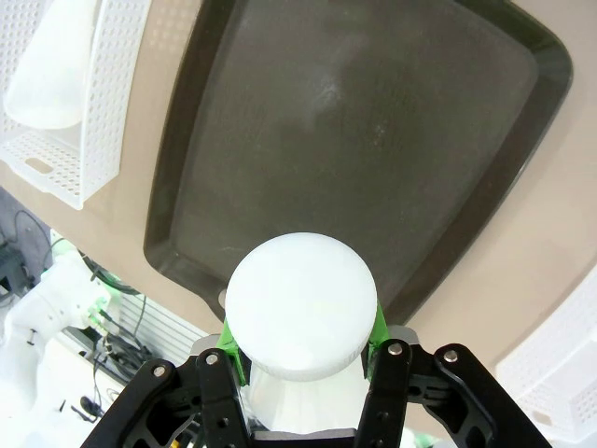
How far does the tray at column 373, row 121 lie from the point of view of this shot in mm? approximately 255 millimetres
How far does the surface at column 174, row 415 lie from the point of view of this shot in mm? approximately 95 millimetres
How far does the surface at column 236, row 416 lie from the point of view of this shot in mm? approximately 79 millimetres
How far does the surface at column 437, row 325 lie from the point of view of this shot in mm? approximately 340 millimetres
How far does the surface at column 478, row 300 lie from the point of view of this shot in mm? approximately 312 millimetres
